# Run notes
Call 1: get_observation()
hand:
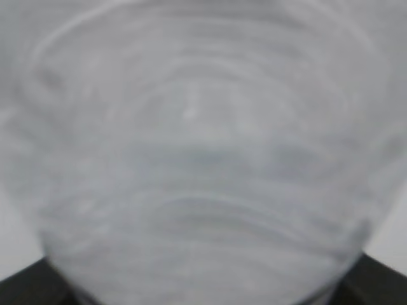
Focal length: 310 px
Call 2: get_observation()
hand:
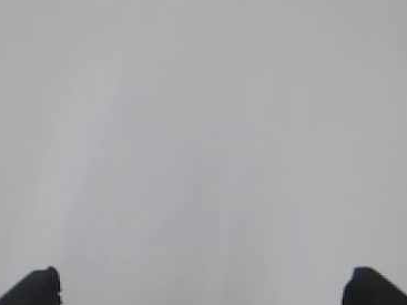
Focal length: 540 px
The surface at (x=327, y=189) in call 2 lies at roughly 14.8 inches from the camera.
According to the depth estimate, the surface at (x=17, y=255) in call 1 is 8.5 inches from the camera.
